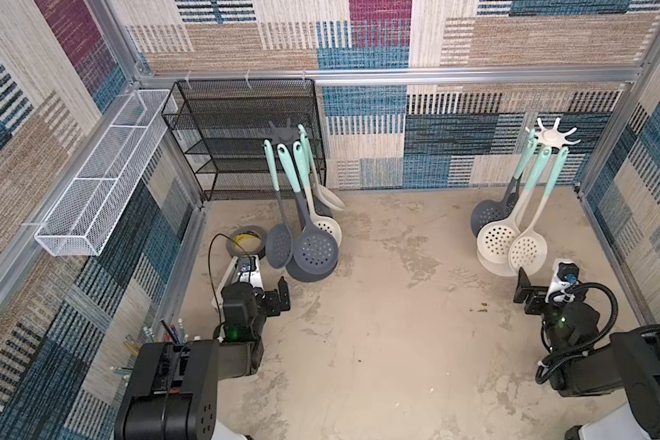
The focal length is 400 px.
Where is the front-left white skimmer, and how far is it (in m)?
(326, 228), 0.955 m
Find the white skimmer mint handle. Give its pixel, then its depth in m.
(330, 198), 1.065 m
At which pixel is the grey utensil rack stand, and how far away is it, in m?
(285, 135), 0.762 m
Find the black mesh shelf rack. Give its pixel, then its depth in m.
(222, 124), 1.082 m
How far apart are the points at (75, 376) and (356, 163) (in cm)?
81.6
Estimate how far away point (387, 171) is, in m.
1.216
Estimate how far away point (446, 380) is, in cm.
87.7
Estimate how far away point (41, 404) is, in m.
0.683
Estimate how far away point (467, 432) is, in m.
0.808
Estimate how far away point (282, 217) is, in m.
0.881
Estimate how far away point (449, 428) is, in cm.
81.3
